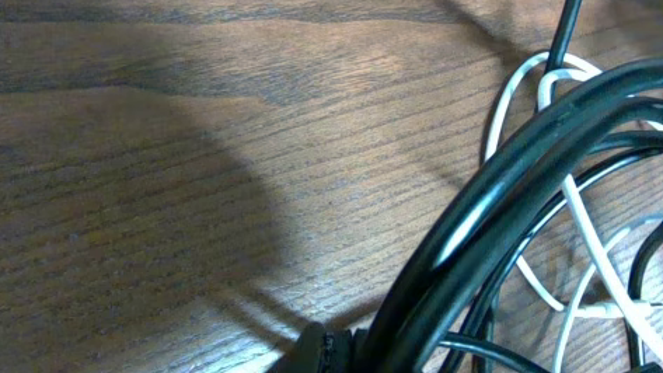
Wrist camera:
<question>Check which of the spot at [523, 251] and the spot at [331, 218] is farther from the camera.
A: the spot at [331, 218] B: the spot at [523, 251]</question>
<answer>B</answer>
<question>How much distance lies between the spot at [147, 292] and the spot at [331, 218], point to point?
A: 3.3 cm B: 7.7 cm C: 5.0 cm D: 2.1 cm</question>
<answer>C</answer>
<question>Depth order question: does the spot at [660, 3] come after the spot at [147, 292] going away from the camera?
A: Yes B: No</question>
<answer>A</answer>
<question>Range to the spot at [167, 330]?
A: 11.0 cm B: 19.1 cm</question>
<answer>A</answer>
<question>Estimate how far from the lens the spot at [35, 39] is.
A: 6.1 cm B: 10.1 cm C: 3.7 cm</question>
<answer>B</answer>
